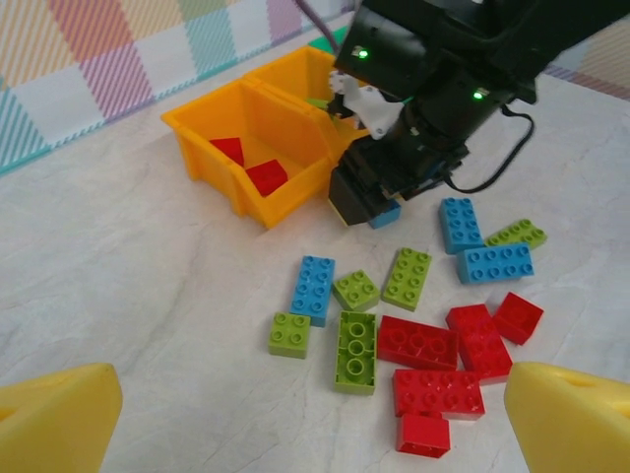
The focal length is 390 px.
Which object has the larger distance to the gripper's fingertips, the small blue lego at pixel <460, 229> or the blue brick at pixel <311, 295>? small blue lego
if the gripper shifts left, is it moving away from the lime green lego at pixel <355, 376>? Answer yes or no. yes
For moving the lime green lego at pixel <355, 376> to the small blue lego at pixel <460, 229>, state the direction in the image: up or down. up
